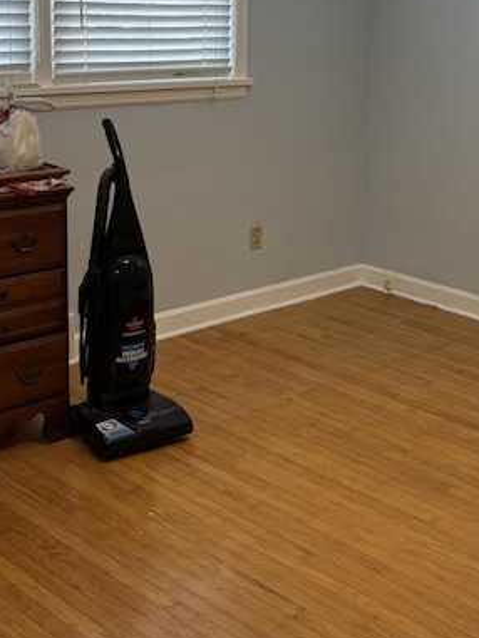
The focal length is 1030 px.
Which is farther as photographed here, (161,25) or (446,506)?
(161,25)

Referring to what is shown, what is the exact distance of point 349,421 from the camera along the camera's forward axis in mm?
3896

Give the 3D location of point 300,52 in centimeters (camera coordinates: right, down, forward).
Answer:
(29, -129, 491)

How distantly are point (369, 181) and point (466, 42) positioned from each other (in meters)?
0.95

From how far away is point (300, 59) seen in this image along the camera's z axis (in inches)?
194

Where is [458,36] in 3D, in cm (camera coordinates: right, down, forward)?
(105, -136, 480)

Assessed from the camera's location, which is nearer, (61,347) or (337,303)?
(61,347)

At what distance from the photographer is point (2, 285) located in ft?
11.4

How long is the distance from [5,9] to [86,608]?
7.39 feet

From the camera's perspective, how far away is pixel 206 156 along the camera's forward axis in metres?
4.66

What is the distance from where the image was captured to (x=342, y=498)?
3.34 meters

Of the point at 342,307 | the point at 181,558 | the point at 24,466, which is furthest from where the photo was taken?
the point at 342,307

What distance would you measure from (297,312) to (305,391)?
1003 mm

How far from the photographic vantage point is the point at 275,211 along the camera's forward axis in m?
5.05

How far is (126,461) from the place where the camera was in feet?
11.8

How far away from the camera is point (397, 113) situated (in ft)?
17.0

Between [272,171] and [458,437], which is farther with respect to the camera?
[272,171]

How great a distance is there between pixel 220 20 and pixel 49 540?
249 cm

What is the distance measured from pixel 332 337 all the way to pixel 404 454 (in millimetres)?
1215

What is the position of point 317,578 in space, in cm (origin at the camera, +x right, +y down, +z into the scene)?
(22, 70, 291)

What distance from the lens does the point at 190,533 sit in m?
3.14

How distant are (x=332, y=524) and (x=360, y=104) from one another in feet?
9.01

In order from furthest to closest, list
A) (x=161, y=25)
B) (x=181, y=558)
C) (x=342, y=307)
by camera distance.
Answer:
1. (x=342, y=307)
2. (x=161, y=25)
3. (x=181, y=558)
